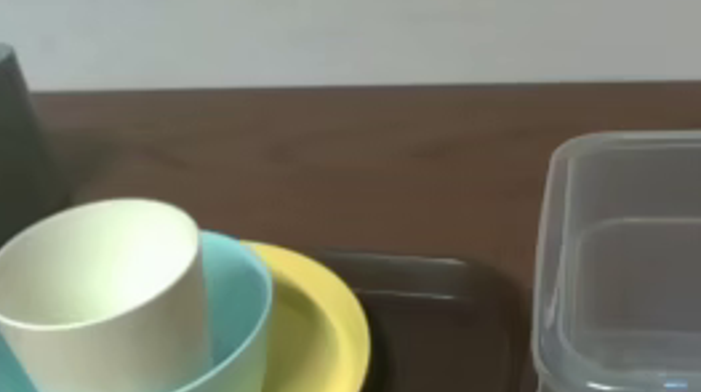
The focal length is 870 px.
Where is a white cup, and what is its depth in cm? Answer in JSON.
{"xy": [91, 281], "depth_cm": 32.1}
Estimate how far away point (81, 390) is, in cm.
29.3
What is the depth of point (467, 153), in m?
0.519
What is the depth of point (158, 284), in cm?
31.7
